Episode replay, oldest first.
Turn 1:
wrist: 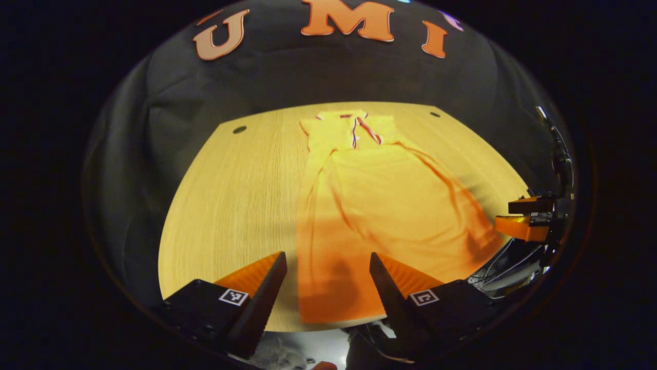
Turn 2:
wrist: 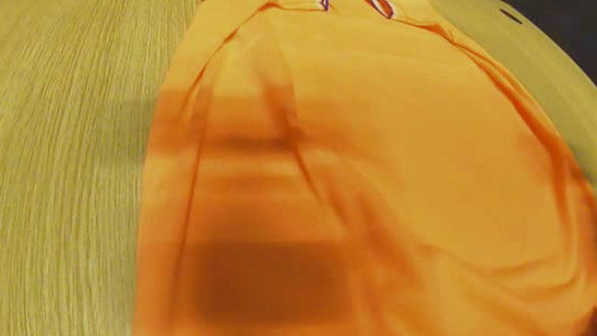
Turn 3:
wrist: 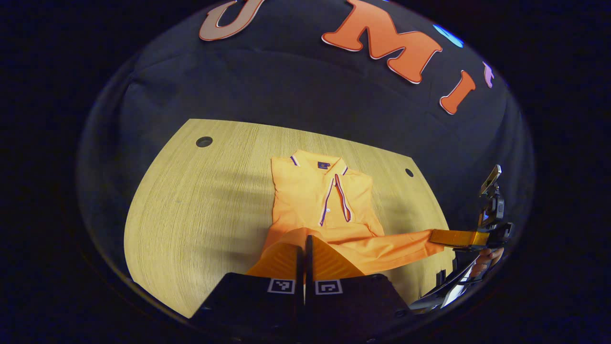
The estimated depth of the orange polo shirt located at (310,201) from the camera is 15.0 inches.
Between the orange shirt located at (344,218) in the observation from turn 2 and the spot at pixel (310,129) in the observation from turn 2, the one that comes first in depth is the orange shirt located at (344,218) in the observation from turn 2.
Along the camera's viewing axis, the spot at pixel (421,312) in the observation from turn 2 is 6.2 inches out.
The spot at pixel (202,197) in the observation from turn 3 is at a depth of 12.2 inches.
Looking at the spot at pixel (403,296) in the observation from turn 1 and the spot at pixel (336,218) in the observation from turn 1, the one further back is the spot at pixel (336,218) in the observation from turn 1.
